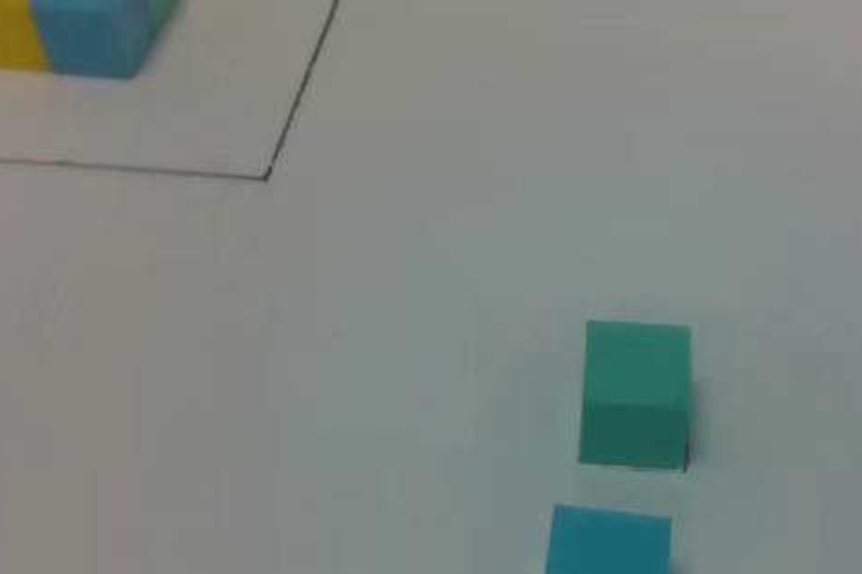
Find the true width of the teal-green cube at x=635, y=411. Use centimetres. 4.0 cm.
